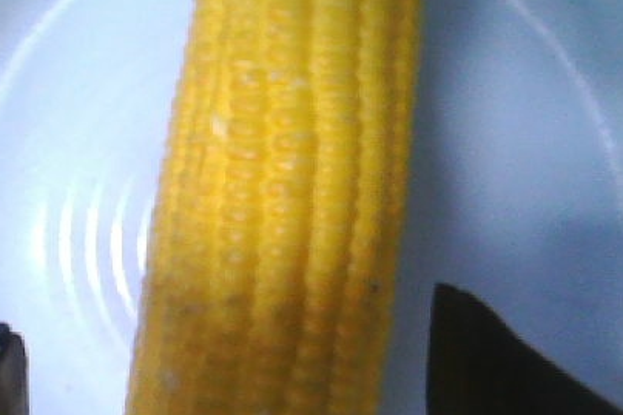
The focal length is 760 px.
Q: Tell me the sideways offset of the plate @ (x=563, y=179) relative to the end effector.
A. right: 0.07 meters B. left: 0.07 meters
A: A. right: 0.07 meters
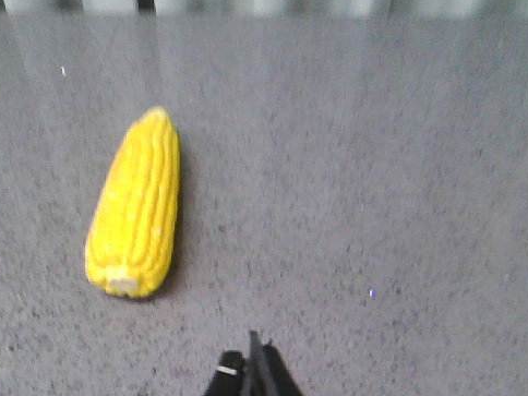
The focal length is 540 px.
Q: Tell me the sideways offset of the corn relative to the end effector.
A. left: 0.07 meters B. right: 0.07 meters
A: A. left: 0.07 meters
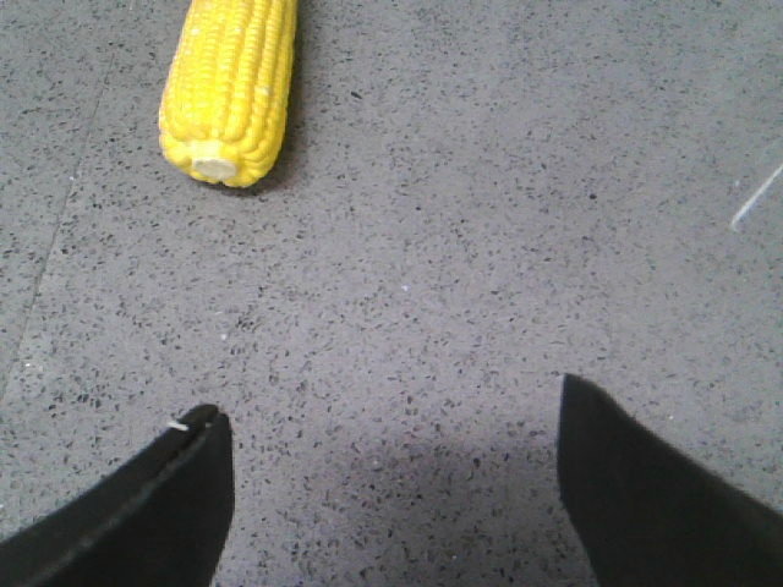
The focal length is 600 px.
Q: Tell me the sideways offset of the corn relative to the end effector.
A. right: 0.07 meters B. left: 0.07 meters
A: B. left: 0.07 meters
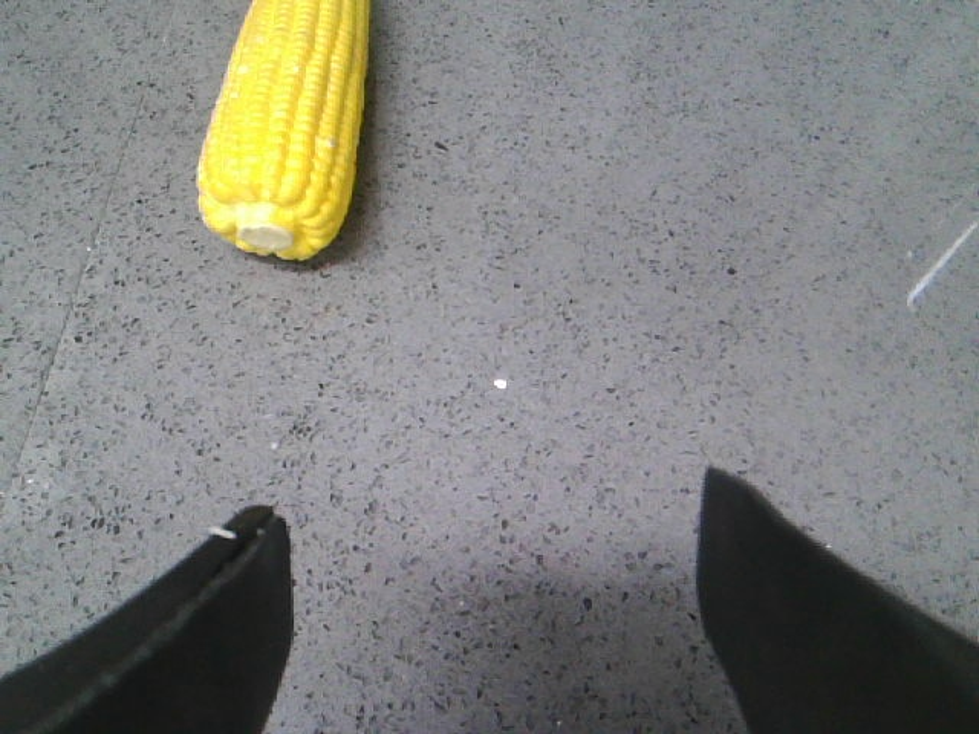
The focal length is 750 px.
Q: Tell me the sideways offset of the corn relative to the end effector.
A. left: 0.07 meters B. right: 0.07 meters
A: A. left: 0.07 meters
